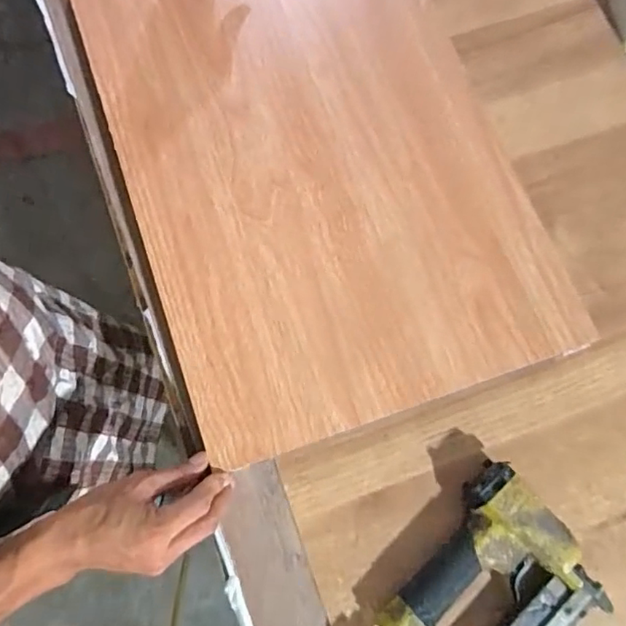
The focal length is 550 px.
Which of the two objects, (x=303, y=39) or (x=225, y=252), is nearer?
(x=225, y=252)

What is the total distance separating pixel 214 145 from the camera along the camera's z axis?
580 millimetres

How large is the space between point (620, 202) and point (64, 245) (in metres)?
1.405

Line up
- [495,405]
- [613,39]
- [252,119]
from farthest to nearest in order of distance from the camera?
[613,39], [252,119], [495,405]

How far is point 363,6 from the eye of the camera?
2.047ft

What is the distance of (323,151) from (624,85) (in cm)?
35.7

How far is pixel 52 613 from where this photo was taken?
130.6 centimetres

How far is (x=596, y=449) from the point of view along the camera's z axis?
52.1cm

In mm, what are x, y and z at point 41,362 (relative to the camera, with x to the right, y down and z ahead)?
(-256, 47, 523)

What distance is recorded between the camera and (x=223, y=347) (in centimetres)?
51.5

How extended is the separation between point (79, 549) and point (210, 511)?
0.337 ft

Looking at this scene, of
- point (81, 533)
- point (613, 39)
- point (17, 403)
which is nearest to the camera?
point (81, 533)

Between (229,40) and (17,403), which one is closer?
(17,403)

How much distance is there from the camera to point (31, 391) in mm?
501

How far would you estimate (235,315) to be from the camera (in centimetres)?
52.7

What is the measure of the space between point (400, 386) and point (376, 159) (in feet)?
0.773

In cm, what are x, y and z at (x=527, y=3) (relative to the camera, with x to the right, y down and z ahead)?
(25.1, -36.2, 65.8)

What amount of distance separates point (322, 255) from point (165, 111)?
8.89 inches

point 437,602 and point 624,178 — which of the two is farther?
point 624,178

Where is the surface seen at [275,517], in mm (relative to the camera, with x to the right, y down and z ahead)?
(-34, 186, 498)

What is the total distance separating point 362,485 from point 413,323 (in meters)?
0.158

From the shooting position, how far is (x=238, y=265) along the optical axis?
1.783 ft

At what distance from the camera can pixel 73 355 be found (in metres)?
0.585
